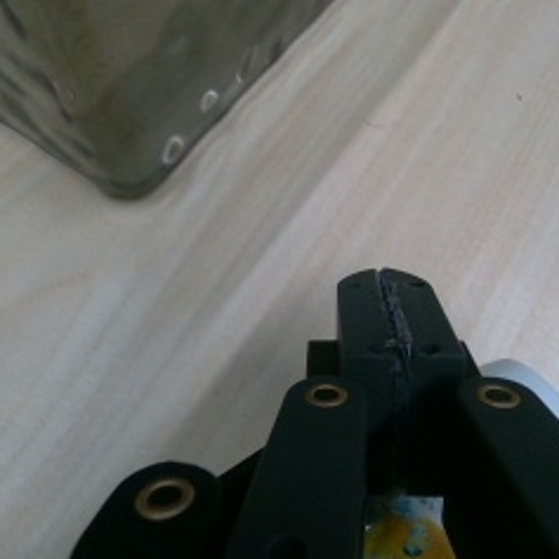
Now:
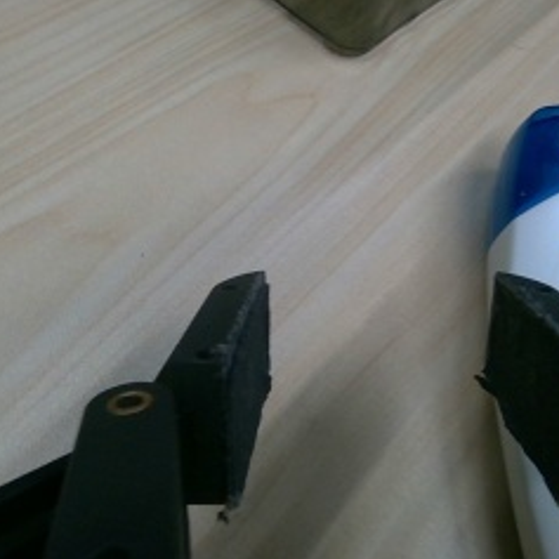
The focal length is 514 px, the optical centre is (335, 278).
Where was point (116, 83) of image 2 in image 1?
out of view
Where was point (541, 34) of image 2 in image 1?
[406, 96]
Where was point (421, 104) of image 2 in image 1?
[242, 253]
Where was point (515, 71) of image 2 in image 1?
[373, 166]
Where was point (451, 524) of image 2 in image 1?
out of view
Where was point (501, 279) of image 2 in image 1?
on the gripper
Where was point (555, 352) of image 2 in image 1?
on the gripper
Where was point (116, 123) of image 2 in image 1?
out of view
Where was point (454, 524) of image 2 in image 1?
out of view
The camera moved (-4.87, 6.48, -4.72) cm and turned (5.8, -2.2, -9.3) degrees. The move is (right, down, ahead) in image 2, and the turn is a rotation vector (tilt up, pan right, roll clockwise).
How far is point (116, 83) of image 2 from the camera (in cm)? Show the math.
Match in image 1: out of view, so can't triangulate
Depth ~ 16.3 cm
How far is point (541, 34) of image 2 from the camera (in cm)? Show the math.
Match in image 1: (406, 96)
Lens distortion: small
With the camera's turn undone = (406, 96) rotated by (-5.8, 2.2, 9.3) degrees = (448, 166)
Shift in y = 166 - 34 = 132 px
Pixels from centre = 166 - 278 = -112 px
Depth = (focal length * move down - pixels from centre * move ahead) / shift = (514 * 6.48 - (-112) * (-4.72)) / 132 = (3330.72 - 528.64) / 132 = 2802.08 / 132 = 21.2 cm
